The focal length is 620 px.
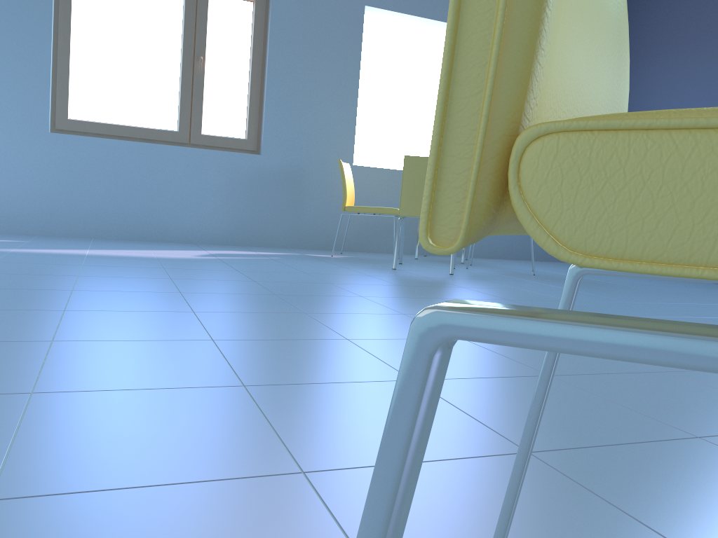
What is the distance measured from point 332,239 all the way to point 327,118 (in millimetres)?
971

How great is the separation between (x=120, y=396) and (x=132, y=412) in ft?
0.27

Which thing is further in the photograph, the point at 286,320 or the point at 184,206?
the point at 184,206

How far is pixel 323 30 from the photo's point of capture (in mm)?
4865

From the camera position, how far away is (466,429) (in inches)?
39.9

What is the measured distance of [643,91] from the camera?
5.44 meters

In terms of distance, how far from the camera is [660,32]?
5.28 metres

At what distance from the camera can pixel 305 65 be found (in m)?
4.85

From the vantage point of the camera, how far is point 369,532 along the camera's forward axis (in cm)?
20

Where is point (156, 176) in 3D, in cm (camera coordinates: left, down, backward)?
(148, -68, -454)

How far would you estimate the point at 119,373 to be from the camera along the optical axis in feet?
3.86

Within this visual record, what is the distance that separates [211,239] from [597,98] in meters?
4.53

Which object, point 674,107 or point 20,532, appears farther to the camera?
point 674,107

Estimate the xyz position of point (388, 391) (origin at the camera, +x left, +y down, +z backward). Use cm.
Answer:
(-6, 24, -120)

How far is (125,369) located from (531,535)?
0.83m

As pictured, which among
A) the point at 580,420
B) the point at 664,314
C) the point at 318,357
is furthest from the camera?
the point at 664,314

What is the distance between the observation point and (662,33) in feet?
17.3

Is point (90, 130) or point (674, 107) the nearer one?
point (90, 130)

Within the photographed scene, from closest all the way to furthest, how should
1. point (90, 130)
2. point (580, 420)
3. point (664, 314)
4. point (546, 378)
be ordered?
1. point (546, 378)
2. point (580, 420)
3. point (664, 314)
4. point (90, 130)

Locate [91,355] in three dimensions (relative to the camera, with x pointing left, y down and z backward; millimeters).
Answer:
(555, 180, -1291)

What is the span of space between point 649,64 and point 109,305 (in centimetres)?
515

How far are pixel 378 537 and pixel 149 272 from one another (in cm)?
273

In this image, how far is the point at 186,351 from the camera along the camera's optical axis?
1388 millimetres
